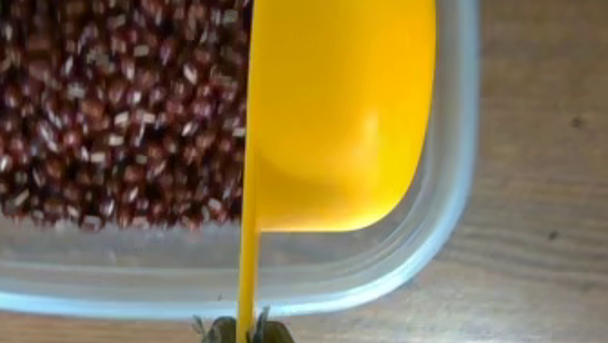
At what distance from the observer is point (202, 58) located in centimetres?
17.3

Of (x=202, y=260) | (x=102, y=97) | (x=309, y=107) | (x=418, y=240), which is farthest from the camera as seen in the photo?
(x=202, y=260)

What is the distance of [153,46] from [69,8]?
26mm

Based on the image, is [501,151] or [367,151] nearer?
[367,151]

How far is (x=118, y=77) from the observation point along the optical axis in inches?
6.78

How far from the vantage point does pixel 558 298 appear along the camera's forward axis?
0.758 ft

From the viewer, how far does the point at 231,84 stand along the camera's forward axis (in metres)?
0.175

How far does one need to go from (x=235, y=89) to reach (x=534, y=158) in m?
0.117

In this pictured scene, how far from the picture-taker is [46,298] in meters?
0.149

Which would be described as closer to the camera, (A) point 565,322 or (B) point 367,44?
(B) point 367,44

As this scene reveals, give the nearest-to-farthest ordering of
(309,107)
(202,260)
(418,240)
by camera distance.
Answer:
(309,107), (418,240), (202,260)

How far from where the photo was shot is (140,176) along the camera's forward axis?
18.2 cm

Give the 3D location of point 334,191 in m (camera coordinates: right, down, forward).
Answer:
(0.005, 0.003, 0.099)

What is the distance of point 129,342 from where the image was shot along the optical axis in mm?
227

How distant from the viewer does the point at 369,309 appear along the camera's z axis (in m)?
0.229

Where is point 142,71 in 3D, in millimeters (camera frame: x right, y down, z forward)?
(-49, -30, 172)

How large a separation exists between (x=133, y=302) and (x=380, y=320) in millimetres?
110

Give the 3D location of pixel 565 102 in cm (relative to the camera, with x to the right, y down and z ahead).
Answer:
(9.4, -2.5, 22.1)

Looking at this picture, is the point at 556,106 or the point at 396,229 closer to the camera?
the point at 396,229

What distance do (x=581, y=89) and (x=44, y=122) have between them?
186 mm

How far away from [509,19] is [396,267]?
113 mm

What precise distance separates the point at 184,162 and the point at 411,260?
0.076 metres

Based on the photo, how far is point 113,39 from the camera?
170mm
